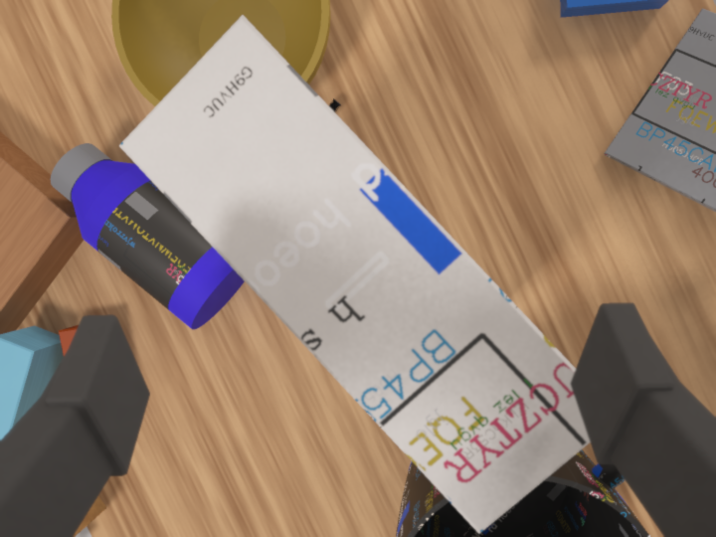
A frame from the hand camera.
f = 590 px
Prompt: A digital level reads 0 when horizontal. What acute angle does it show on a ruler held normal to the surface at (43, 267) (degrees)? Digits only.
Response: 0

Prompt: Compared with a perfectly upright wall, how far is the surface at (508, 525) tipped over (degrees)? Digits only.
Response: 90

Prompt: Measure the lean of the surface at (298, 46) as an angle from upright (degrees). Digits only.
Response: 53

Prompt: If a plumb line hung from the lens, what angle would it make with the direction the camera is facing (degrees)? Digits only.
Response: 8

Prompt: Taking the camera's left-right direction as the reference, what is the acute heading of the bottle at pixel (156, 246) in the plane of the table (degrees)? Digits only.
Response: 39

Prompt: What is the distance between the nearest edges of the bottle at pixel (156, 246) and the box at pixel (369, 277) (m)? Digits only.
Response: 0.03

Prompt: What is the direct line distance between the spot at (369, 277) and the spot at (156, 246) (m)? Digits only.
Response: 0.18

